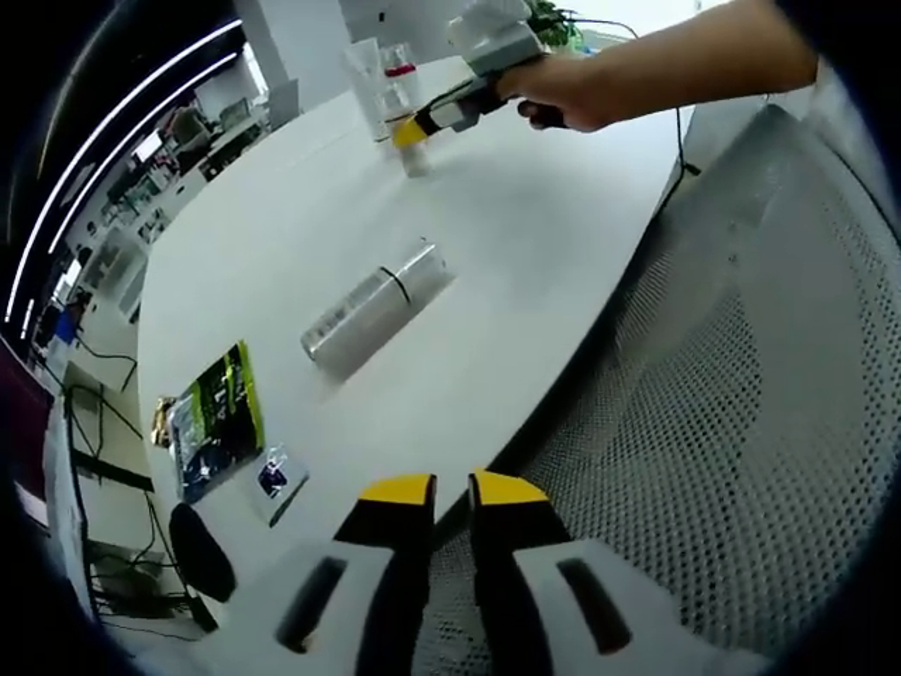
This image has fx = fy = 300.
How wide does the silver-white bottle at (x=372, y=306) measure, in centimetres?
A gripper closing on the silver-white bottle at (x=372, y=306) needs an opening of about 4.6 cm.
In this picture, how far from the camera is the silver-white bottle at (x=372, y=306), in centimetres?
The estimated depth of the silver-white bottle at (x=372, y=306) from the camera is 20.0 cm.
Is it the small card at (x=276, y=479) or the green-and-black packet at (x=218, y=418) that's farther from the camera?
Between the small card at (x=276, y=479) and the green-and-black packet at (x=218, y=418), the one lying at greater depth is the green-and-black packet.
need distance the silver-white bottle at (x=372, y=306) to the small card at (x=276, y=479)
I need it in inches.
The Euclidean distance from the silver-white bottle at (x=372, y=306) to the small card at (x=276, y=479) measures 5.9 in.
